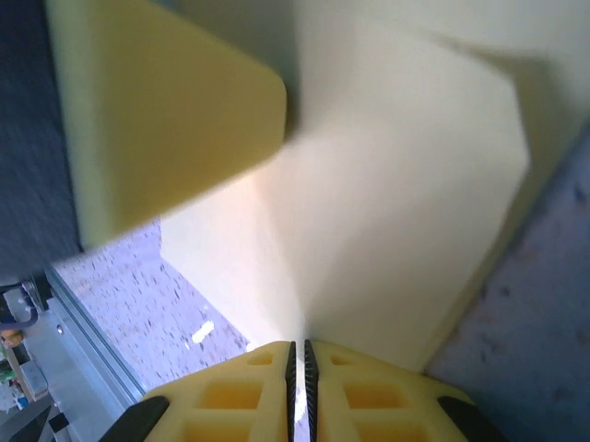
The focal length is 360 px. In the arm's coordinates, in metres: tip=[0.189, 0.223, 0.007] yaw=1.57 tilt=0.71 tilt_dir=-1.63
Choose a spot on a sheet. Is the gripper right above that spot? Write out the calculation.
Sheet: at (396, 212)
Where the gripper would land: (309, 351)
Error right in the image ≈ 0.021 m
Error up in the image ≈ 0.045 m
Image right, in the arm's axes = (cos(yaw), sin(yaw)) = (cos(1.57), sin(1.57)) = (0.001, 1.000)
Image up, in the arm's axes = (-sin(yaw), cos(yaw)) = (-1.000, 0.001)
Move = error right × image right + error up × image up = 0.021 × (0.001, 1.000) + 0.045 × (-1.000, 0.001) = (-0.045, 0.021) m
Goal = tip + move = (0.189, 0.223) + (-0.045, 0.021) = (0.144, 0.244) m
Distance to move = √((-0.045)² + 0.021²) = 0.050 m
Lined up (within 0.02 m)? 0.050 ≥ 0.02, so no
